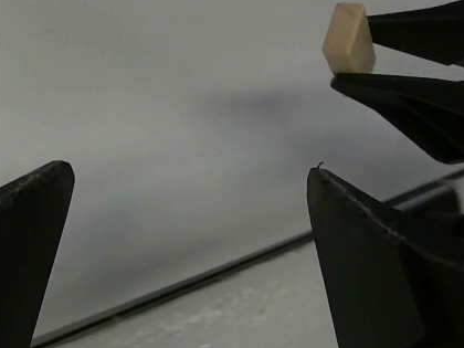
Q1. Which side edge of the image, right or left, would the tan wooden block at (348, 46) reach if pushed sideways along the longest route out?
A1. Left

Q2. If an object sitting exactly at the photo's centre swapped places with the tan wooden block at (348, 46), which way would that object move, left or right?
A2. Right

